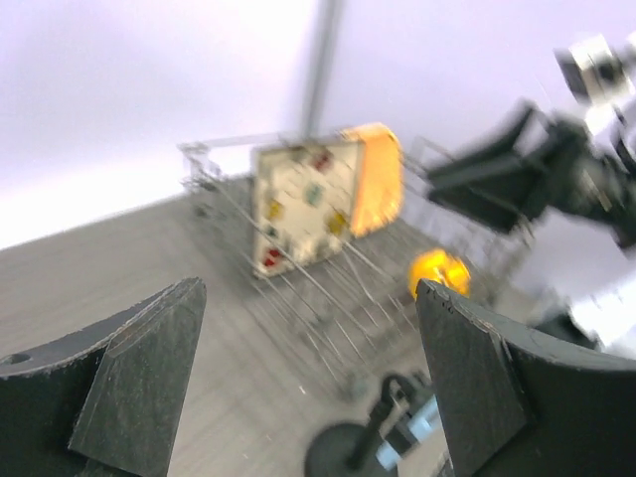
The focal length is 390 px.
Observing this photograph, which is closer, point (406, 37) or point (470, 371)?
point (470, 371)

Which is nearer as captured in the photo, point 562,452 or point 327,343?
point 562,452

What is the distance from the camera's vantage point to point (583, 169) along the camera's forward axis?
1.016 ft

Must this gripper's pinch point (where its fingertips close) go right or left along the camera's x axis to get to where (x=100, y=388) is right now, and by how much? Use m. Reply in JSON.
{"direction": "left", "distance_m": 0.040}

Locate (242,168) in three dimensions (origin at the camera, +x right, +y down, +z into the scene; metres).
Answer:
(-0.197, -0.188, 1.014)

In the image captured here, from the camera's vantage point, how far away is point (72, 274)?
0.61 m

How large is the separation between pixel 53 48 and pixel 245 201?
0.41m

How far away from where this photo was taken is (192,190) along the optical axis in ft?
2.78

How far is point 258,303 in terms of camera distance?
640 mm

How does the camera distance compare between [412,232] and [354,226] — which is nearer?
[354,226]

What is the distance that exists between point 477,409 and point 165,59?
0.80 meters

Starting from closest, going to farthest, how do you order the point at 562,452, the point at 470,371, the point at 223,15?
the point at 562,452 → the point at 470,371 → the point at 223,15

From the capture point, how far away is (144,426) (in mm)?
98

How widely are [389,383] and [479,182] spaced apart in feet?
0.63

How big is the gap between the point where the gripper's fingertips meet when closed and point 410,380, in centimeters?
21.8

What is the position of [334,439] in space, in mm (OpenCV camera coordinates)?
(19, 245, 477)

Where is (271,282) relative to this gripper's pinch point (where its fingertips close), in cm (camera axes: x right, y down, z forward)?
(-7.9, 5.5, 53.2)

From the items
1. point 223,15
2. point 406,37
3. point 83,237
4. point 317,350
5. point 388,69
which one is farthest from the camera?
point 388,69

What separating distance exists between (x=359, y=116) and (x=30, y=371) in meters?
1.00

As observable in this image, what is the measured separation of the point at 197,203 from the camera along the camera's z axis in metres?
0.82

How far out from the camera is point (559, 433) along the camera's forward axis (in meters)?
0.07

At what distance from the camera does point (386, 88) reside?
0.91 meters

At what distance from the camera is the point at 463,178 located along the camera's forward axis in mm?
328

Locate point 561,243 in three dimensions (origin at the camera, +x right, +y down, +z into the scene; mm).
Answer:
(481, 6, 765)

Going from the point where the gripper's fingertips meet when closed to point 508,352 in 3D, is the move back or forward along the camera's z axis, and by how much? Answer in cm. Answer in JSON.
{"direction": "back", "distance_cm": 6.6}

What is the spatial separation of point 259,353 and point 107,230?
382 millimetres

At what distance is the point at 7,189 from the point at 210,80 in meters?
0.42
